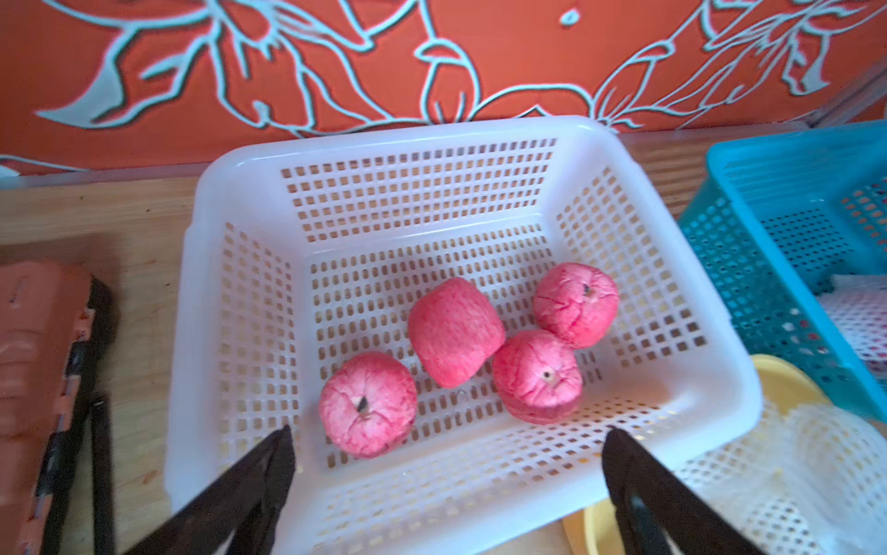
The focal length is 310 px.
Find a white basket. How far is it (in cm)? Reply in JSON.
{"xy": [331, 228], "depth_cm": 30.2}
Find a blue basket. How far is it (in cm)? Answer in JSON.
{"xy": [783, 222], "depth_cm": 42.4}
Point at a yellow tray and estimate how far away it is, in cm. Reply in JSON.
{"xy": [790, 390], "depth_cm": 26.8}
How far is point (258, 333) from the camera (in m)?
0.225
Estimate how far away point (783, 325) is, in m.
0.278
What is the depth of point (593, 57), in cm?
36.9
